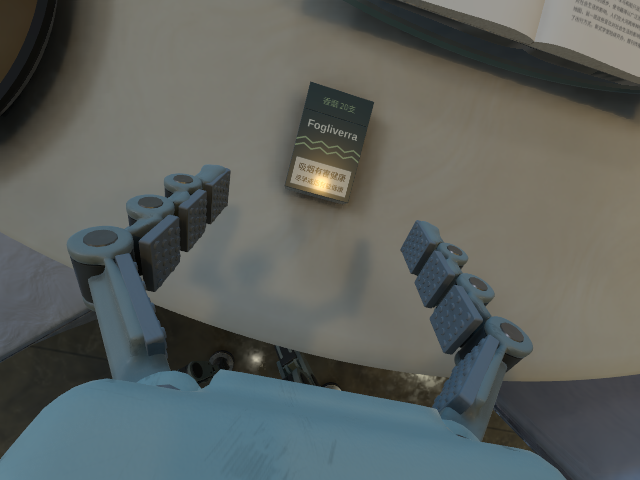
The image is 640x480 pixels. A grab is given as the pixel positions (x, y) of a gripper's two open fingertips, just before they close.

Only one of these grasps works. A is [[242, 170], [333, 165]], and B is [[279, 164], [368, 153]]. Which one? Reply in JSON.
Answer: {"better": "B", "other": "finger_hits_object"}

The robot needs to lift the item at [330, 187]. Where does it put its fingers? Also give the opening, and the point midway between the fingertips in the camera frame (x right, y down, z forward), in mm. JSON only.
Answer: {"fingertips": [[284, 136], [367, 161]], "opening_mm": 79, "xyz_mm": [6, -82, 241]}

